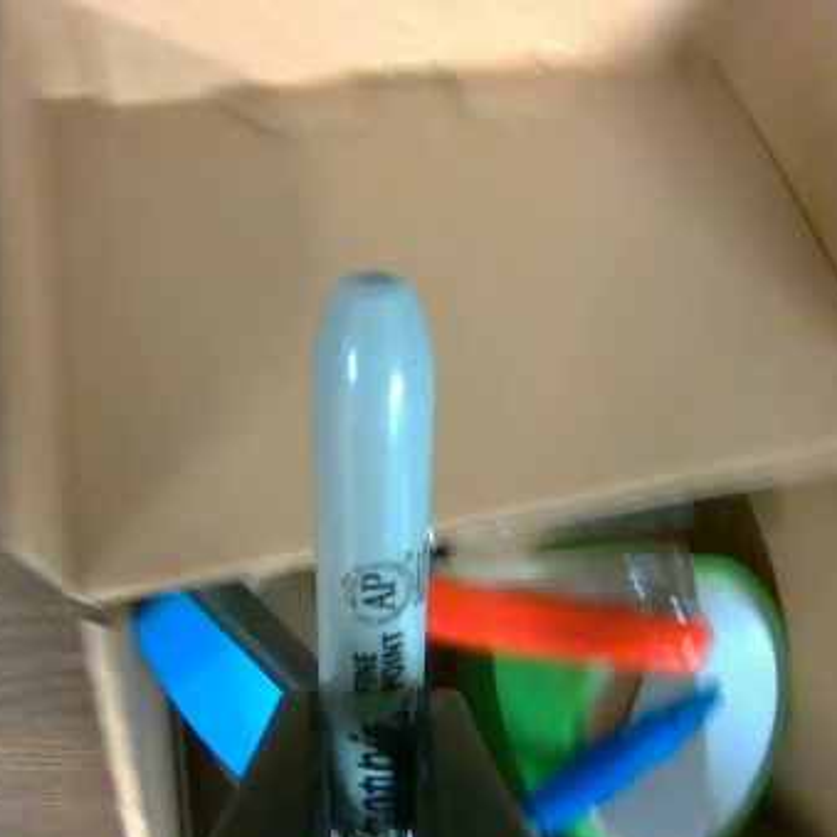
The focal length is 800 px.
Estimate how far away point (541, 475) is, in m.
0.173
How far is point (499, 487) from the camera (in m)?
0.171
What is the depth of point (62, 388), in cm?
16.9
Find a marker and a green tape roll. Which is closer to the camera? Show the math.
Marker: pixel (374, 344), depth ≈ 6.8 cm
Green tape roll: pixel (655, 835), depth ≈ 22.6 cm
Comparison: 6.8 < 22.6
Closer: marker
